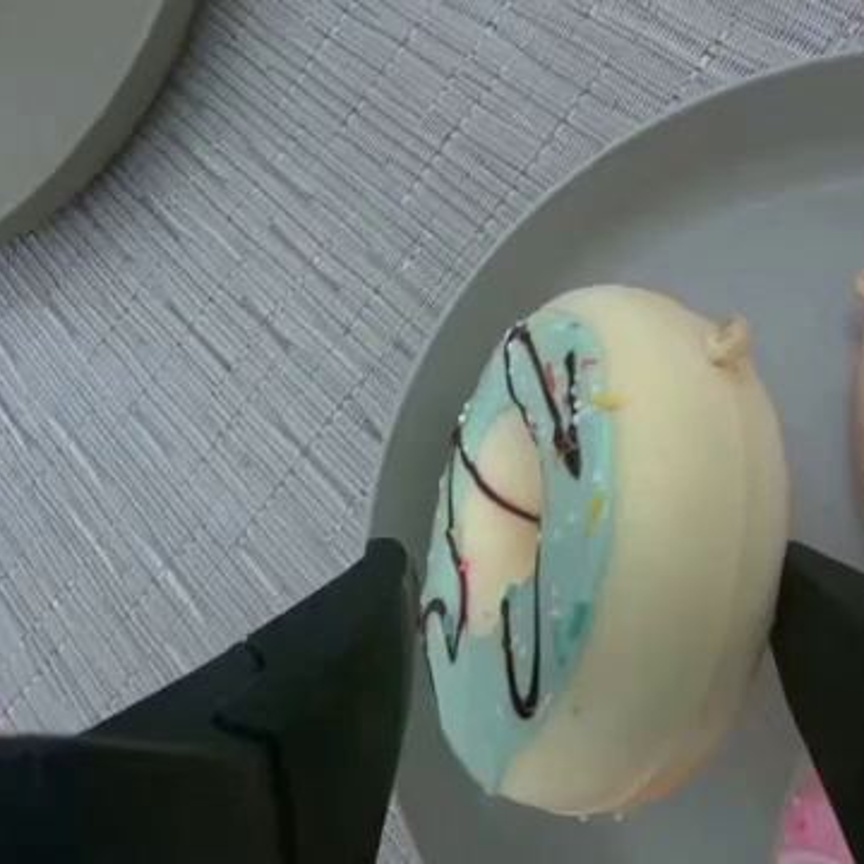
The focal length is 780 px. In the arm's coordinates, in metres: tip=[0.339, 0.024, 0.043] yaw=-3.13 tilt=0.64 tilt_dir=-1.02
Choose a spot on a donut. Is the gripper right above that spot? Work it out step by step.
Donut: at (608, 531)
Spot straight below the gripper: (593, 569)
Gap right in the image: about 0.008 m
Gap up in the image: about 0.004 m
Image right, in the arm's axes = (cos(yaw), sin(yaw)) = (cos(-3.13), sin(-3.13)) = (-1.000, -0.012)
Image up, in the arm's axes = (-sin(yaw), cos(yaw)) = (0.012, -1.000)
Move = gap right * image right + gap up * image up = 0.008 * (-1.000, -0.012) + 0.004 * (0.012, -1.000) = (-0.008, -0.004) m
Target = tip + move = (0.339, 0.024) + (-0.008, -0.004) = (0.331, 0.020) m
Length of the move = sqrt((-0.008)^2 + (-0.004)^2) = 0.009 m
Lined up (within 0.02 m)? 0.009 < 0.02, so yes
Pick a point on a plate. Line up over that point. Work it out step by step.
Plate: at (790, 183)
Spot straight below the gripper: (593, 569)
Gap right in the image: about 0.030 m
Gap up in the image: about 0.079 m
Image right, in the arm's axes = (cos(yaw), sin(yaw)) = (cos(-3.13), sin(-3.13)) = (-1.000, -0.012)
Image up, in the arm's axes = (-sin(yaw), cos(yaw)) = (0.012, -1.000)
Move = gap right * image right + gap up * image up = 0.030 * (-1.000, -0.012) + 0.079 * (0.012, -1.000) = (-0.029, -0.079) m
Target = tip + move = (0.339, 0.024) + (-0.029, -0.079) = (0.310, -0.055) m
Length of the move = sqrt((-0.029)^2 + (-0.079)^2) = 0.084 m
Lined up already (within 0.02 m)? 0.084 >= 0.02, so no
